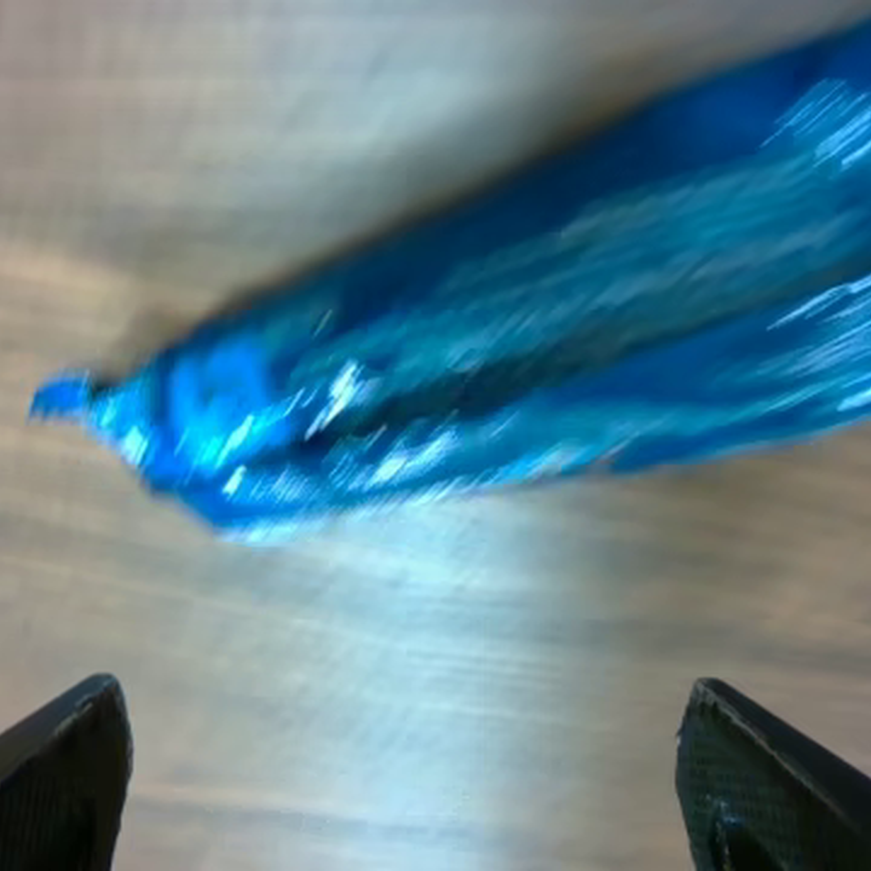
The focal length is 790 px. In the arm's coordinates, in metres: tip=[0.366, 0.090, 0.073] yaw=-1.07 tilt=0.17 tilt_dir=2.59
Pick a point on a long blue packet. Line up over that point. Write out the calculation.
Long blue packet: pixel (867, 218)
Going straight down, the gripper lands at: (457, 412)
Error right in the picture: about 0.071 m
Error up in the picture: about 0.043 m
Picture right, in the arm's axes = (cos(yaw), sin(yaw)) = (cos(-1.07), sin(-1.07)) = (0.480, -0.877)
Picture up, in the arm's axes = (-sin(yaw), cos(yaw)) = (0.877, 0.480)
Move = error right * picture right + error up * picture up = 0.071 * (0.480, -0.877) + 0.043 * (0.877, 0.480) = (0.072, -0.042) m
Goal = tip + move = (0.366, 0.090) + (0.072, -0.042) = (0.438, 0.048) m
Distance to move = sqrt(0.072^2 + (-0.042)^2) = 0.083 m
Lined up to begin with (within 0.02 m)? 0.083 >= 0.02, so no
